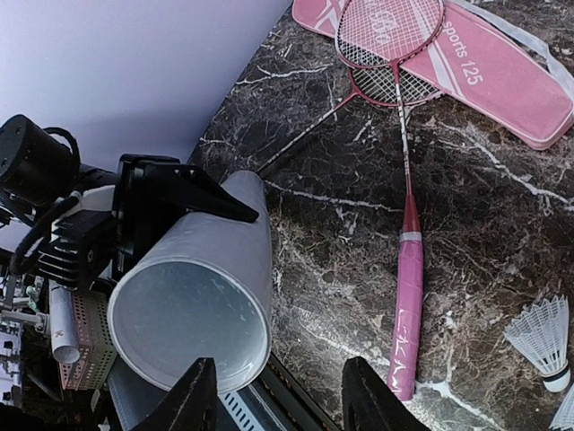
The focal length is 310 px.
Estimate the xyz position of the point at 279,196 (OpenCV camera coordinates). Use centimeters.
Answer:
(0.1, -3.0, 47.0)

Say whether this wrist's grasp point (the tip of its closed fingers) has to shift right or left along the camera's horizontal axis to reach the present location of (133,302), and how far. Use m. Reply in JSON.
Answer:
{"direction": "left", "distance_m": 0.061}

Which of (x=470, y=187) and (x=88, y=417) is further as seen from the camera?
(x=88, y=417)

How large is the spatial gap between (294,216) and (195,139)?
442 millimetres

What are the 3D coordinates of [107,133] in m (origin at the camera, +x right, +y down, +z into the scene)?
(-0.391, -0.188, 0.610)

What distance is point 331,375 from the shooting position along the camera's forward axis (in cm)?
31.9

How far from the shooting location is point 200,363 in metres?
0.087

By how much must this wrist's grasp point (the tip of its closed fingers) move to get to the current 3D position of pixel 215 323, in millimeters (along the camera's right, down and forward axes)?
(-30, -2, 42)

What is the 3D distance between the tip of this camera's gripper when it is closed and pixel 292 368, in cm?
29.7

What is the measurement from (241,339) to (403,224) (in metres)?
0.255

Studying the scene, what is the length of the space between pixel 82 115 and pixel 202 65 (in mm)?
307

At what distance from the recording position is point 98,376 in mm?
652

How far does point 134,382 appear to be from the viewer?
1.894 feet

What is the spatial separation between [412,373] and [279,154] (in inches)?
14.49

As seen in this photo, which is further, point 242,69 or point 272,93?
point 242,69

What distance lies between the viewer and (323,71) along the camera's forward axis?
0.499 m

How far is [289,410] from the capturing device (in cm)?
33.3

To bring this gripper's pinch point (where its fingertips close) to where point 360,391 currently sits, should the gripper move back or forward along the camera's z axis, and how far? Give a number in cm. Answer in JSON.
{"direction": "back", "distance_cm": 1.7}

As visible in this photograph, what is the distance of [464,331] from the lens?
0.804ft

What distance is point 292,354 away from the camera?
14.24 inches

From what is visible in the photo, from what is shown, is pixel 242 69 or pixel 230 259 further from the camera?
pixel 242 69

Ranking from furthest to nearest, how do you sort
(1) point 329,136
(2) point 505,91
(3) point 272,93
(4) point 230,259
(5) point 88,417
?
(5) point 88,417, (3) point 272,93, (1) point 329,136, (2) point 505,91, (4) point 230,259

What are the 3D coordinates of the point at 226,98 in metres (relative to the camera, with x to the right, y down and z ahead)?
(-0.126, -0.284, 0.700)

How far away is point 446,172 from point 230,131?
450 mm

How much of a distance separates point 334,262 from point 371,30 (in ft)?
1.236

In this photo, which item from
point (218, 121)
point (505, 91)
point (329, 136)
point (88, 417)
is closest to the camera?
point (505, 91)

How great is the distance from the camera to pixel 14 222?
1.780ft
